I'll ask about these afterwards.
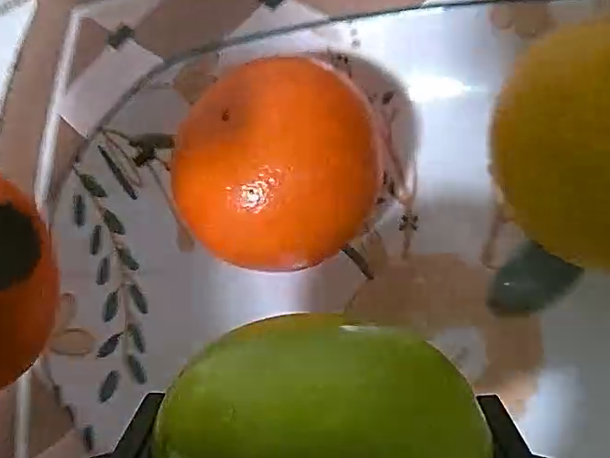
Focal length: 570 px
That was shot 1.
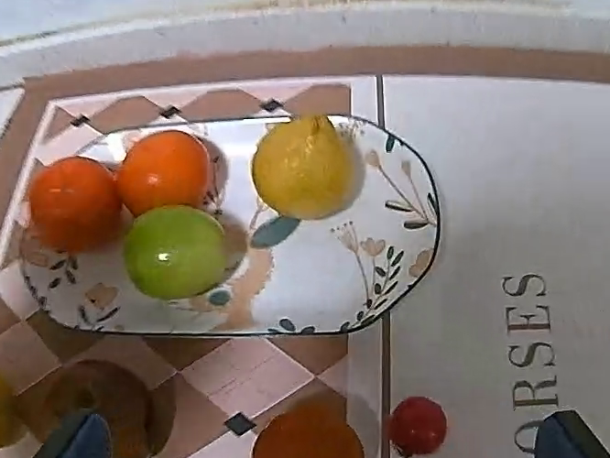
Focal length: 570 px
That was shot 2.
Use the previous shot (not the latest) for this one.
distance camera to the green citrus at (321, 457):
7.8cm
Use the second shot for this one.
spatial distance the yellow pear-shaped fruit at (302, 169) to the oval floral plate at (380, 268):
7.5cm
